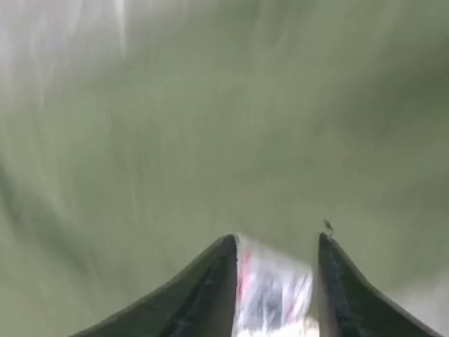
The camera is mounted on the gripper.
What is the lateral distance, with direction, from the gripper tips to the small white label seen at 264,295 (millimetres)? Use a full sentence.
Answer: The left/right gap between the gripper fingers and the small white label seen at 264,295 measures 11 mm to the left.
How far ahead of the fingertips, along the approach axis, is the small white label seen at 264,295 (millimetres)? Use a full sentence.
Answer: Measured along the approach axis, the fingertips are short of the small white label seen at 264,295 by 55 mm.
